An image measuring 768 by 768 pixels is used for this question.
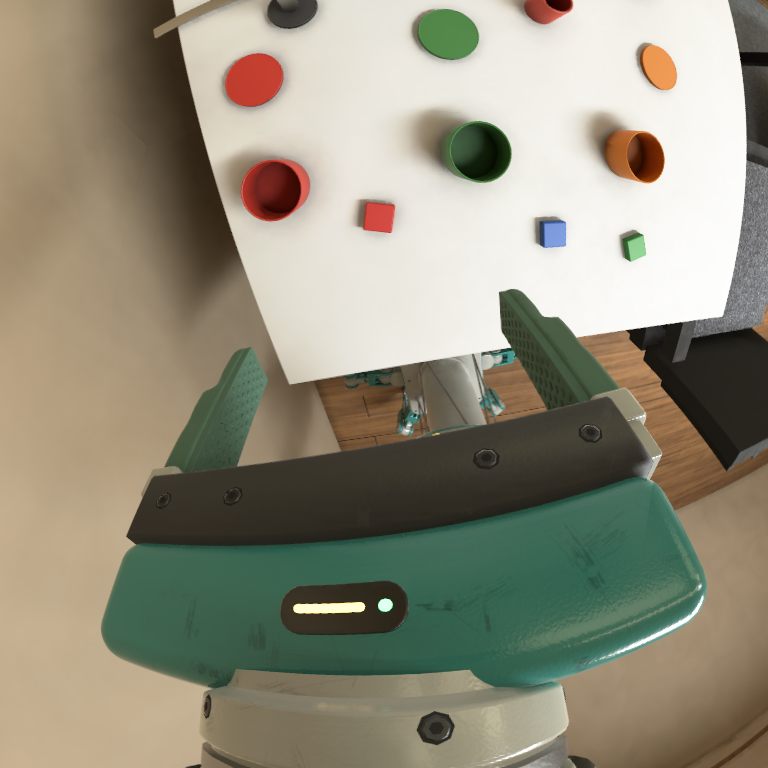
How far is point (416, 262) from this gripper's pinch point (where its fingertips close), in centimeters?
30.0

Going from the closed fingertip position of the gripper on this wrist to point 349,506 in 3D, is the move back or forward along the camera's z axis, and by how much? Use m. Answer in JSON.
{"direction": "back", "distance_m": 0.093}

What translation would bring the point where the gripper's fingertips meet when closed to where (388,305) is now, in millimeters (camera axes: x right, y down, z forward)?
(10, -83, 301)

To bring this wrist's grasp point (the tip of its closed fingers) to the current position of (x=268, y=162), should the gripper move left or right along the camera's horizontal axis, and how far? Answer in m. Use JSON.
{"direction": "left", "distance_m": 0.119}

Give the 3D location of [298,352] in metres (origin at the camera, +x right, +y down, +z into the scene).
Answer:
(-0.123, -0.045, 0.492)

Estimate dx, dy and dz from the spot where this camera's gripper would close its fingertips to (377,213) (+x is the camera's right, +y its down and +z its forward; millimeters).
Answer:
(-4, -173, 215)

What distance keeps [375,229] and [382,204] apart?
1.22 inches

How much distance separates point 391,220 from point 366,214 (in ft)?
0.097

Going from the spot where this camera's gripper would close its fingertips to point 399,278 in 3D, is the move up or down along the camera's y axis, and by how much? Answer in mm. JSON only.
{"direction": "up", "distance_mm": 113}

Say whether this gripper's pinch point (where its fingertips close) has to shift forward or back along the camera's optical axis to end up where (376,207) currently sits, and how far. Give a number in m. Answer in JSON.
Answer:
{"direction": "forward", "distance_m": 0.211}

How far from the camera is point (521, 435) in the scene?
0.201 ft

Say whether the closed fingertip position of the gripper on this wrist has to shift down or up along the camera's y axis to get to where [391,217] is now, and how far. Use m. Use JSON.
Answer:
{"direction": "up", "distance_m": 0.170}

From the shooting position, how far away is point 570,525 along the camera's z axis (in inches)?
1.73

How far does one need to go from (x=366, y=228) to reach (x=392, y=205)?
0.133 ft

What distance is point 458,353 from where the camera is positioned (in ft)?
1.642

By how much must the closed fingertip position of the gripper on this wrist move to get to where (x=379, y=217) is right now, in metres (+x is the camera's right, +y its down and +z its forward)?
(-0.001, -0.169, 0.218)

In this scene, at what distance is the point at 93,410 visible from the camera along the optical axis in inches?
15.37

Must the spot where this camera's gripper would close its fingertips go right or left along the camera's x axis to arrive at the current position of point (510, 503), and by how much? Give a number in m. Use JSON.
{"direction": "right", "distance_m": 0.024}

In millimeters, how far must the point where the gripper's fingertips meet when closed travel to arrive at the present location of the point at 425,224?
297

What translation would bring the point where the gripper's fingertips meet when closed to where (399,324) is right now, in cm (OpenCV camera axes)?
(2.5, -6.0, 31.9)
